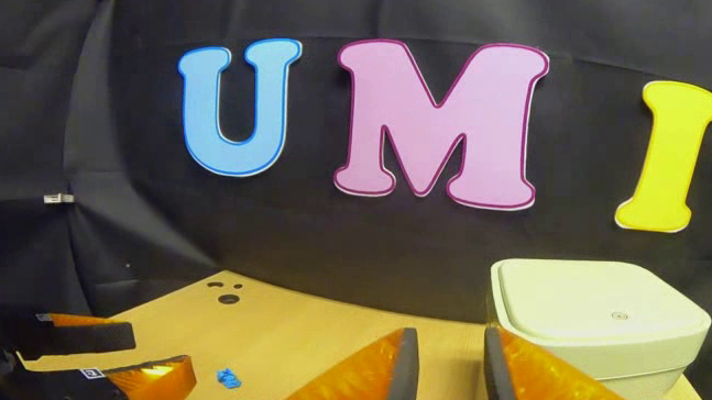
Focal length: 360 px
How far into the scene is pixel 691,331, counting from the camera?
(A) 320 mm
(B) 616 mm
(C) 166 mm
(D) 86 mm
(C) 166 mm
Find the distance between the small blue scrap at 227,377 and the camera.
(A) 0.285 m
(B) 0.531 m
(B) 0.531 m
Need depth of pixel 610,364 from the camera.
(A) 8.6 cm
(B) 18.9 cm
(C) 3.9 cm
(B) 18.9 cm
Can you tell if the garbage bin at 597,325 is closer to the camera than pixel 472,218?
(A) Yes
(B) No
(A) Yes
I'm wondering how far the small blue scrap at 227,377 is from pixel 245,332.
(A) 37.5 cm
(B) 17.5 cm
(B) 17.5 cm
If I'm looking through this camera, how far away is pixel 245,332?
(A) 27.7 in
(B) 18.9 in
(A) 27.7 in
